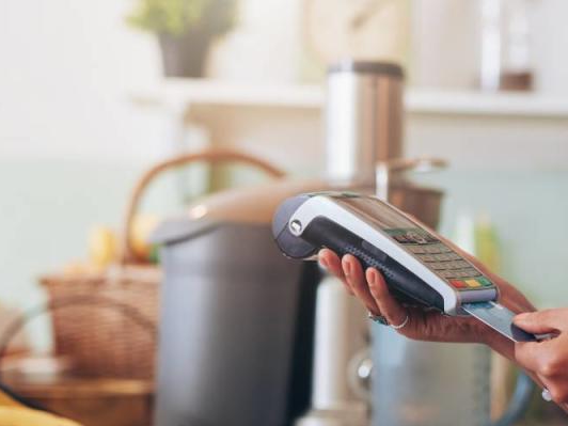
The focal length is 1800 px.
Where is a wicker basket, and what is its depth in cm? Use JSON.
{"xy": [119, 295], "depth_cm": 243.8}
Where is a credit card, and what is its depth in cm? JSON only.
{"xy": [499, 319], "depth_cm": 130.9}
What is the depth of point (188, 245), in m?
2.039
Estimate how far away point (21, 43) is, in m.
3.058
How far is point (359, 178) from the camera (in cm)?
204.9
